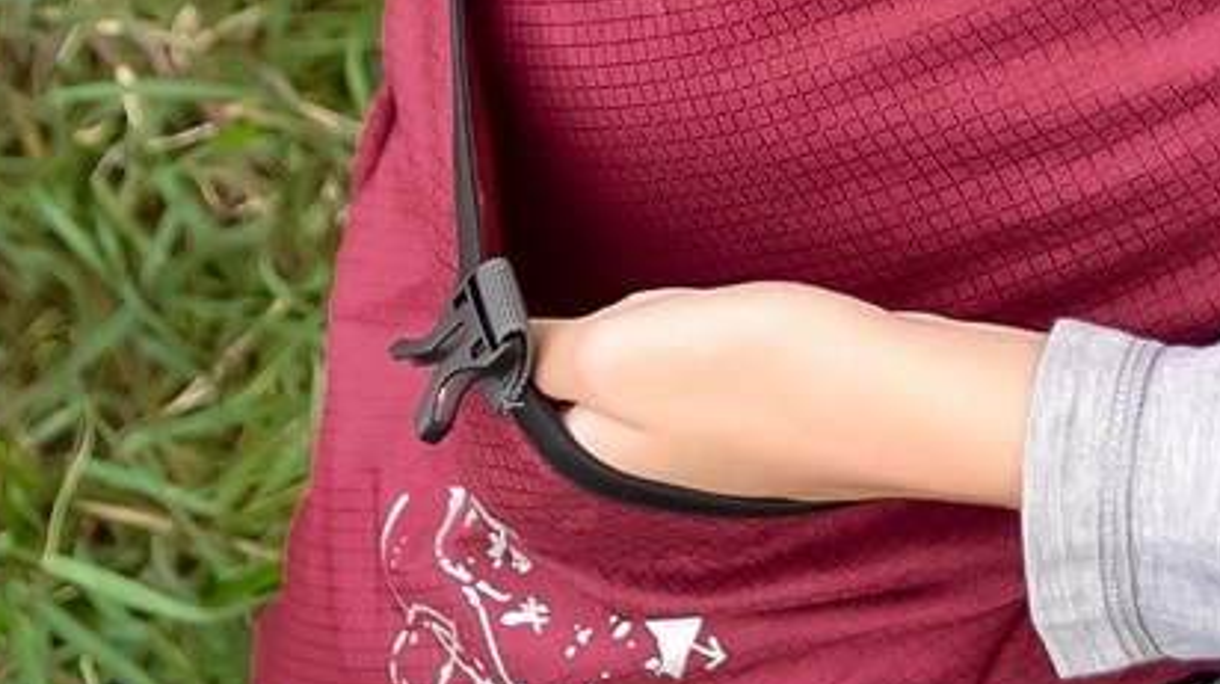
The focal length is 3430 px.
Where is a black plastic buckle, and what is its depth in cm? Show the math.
Pixel: (472, 350)
Endpoints: (424, 442), (510, 267)
Apparent size = sqrt((510 - 424)**2 + (442 - 267)**2) = 195 px
Physical size ~ 4.5 cm
Depth = focal length * physical size / apparent size = 3430 * 4.5 / 195 = 79.2 cm
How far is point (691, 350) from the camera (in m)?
0.776
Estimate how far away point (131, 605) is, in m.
1.087
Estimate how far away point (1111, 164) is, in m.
0.764
